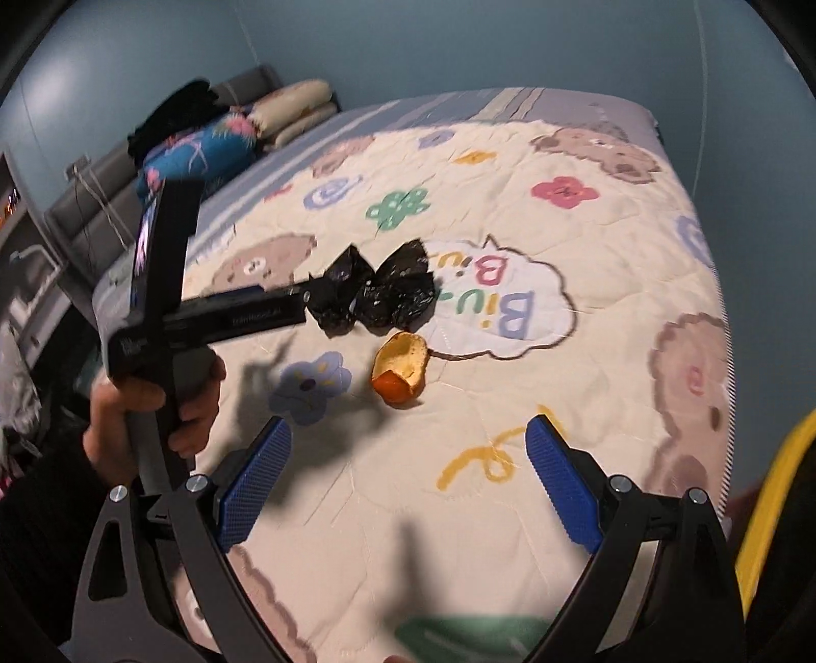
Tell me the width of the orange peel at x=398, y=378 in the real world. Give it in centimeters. about 4.1 cm
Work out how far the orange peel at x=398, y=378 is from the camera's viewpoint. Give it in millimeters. about 217 mm
